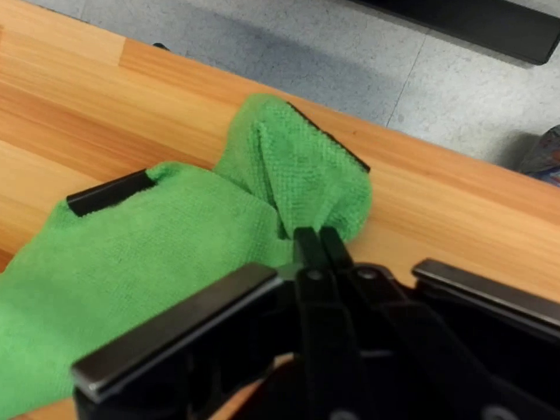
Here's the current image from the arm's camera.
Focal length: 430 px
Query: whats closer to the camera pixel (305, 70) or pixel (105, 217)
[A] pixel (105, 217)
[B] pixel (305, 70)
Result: A
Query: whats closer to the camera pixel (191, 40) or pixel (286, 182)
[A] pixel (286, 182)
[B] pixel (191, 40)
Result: A
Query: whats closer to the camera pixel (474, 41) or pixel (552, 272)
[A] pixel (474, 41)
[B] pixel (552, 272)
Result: B
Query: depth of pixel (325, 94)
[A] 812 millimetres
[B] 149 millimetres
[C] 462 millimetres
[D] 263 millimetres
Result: A
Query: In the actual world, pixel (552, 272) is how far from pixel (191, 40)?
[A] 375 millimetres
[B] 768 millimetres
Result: B
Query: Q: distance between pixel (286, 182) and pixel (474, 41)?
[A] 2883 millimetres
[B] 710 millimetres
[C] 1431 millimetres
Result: B
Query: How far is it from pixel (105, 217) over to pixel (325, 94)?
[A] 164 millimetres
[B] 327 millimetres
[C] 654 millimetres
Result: C
